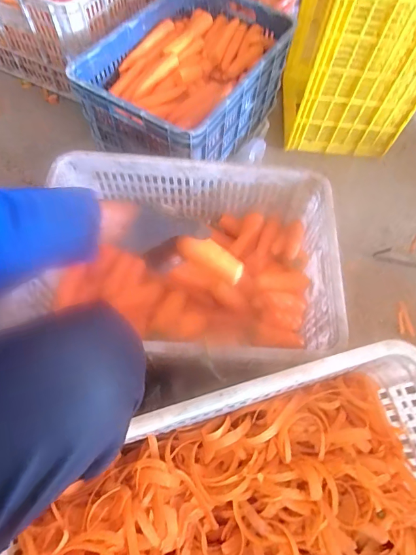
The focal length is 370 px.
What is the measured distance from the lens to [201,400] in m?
0.506

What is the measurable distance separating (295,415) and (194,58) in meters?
0.896

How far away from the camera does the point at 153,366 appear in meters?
0.700

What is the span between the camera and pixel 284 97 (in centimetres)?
126.3

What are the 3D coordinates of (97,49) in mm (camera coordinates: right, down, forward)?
(-266, -553, 841)

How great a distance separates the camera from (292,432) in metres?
0.633

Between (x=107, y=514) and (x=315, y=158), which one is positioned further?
(x=315, y=158)

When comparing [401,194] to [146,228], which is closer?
[146,228]

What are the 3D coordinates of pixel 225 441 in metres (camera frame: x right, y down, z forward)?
(0.030, 0.242, 0.606)

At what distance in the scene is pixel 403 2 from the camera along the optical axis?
653 millimetres

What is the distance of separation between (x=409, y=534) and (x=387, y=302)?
1.647 feet

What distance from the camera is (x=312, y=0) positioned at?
0.984m

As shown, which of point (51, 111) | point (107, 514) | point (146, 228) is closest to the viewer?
point (146, 228)

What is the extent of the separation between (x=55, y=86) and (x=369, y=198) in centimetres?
101.0

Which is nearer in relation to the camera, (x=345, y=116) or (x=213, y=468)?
(x=213, y=468)

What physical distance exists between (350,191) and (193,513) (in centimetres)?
84.5

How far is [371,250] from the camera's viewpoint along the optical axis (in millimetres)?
959

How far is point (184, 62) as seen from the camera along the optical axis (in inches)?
36.72

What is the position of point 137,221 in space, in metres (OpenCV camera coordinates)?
(-0.094, -0.079, 0.504)

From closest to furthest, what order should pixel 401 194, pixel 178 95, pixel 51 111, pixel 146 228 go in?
pixel 146 228 → pixel 178 95 → pixel 401 194 → pixel 51 111

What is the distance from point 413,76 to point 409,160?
333 millimetres

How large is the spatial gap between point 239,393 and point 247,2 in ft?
3.473

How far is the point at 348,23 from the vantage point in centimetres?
68.8
